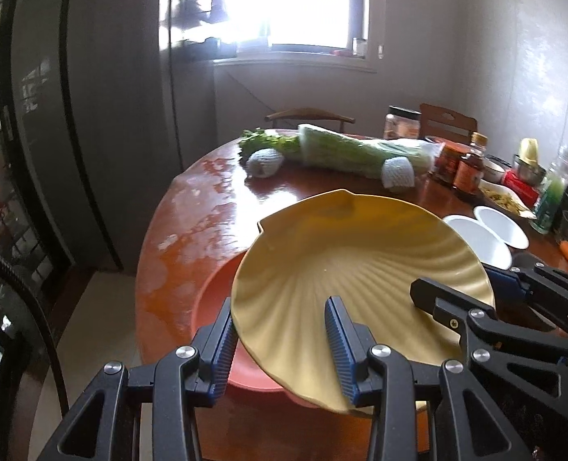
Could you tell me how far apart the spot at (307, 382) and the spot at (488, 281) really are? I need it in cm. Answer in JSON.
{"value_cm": 12.3}
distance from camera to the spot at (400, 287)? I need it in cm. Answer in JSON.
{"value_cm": 14.2}
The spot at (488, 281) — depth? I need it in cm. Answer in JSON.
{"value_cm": 11.4}
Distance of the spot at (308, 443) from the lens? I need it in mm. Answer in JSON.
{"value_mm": 133}
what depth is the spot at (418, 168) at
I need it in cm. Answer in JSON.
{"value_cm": 45.3}
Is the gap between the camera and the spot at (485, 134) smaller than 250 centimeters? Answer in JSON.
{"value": true}
